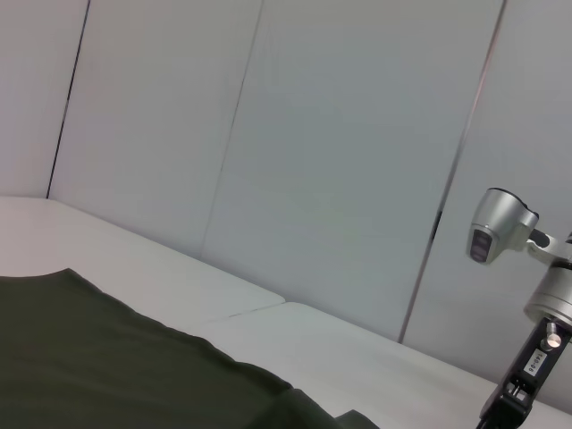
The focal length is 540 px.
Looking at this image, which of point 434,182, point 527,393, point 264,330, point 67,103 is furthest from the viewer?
point 67,103

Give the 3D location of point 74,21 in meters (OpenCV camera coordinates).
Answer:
(-0.407, -0.392, 1.093)

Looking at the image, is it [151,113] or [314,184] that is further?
[151,113]

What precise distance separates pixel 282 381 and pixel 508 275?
397mm

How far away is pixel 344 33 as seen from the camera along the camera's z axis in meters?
0.87

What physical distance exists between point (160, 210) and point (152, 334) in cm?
48.4

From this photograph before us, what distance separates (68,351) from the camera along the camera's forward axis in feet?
1.63

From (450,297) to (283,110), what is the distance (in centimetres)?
40.3

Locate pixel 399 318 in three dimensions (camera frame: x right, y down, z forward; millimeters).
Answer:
(181, 152, 828)

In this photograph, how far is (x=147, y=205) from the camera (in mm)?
1052

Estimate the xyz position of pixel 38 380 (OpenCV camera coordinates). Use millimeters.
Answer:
(-191, 128, 436)

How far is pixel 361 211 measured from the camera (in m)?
0.86

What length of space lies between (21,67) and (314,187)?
59.4 cm

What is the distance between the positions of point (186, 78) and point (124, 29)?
0.595 feet

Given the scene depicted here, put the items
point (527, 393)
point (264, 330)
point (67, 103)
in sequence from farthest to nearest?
point (67, 103) > point (264, 330) > point (527, 393)

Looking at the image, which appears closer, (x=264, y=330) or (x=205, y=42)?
(x=264, y=330)

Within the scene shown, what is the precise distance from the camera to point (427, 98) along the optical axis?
814 mm

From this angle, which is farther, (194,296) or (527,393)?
(194,296)

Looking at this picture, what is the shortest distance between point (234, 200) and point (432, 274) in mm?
362

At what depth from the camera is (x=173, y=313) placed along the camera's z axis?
0.68m

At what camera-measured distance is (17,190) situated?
1078 millimetres

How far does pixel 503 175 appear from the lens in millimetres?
767

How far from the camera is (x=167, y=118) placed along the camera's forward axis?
1.03 m
